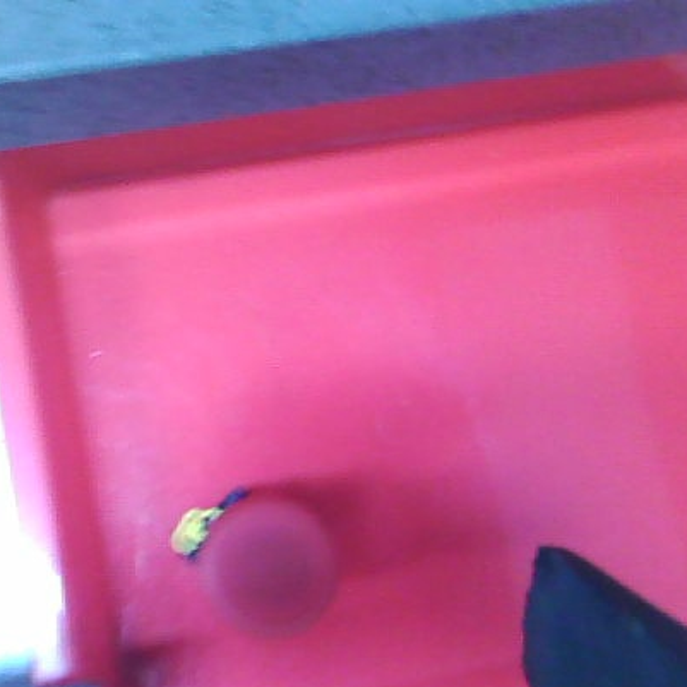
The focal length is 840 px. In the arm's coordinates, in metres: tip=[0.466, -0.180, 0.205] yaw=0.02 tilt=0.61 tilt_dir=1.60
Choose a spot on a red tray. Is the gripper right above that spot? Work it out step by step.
Red tray: at (471, 317)
Going straight down, the gripper lands at: (248, 613)
Offset right in the picture ≈ 0.088 m
Offset up in the picture ≈ 0.106 m
Picture right, in the arm's axes = (cos(yaw), sin(yaw)) = (cos(0.02), sin(0.02)) = (1.000, 0.020)
Picture up, in the arm's axes = (-sin(yaw), cos(yaw)) = (-0.020, 1.000)
Move = offset right · picture right + offset up · picture up = 0.088 · (1.000, 0.020) + 0.106 · (-0.020, 1.000) = (0.086, 0.108) m
Target = tip + move = (0.466, -0.180) + (0.086, 0.108) = (0.552, -0.072) m
Length of the move = √(0.086² + 0.108²) = 0.138 m
Lined up (within 0.02 m)? 0.138 ≥ 0.02, so no
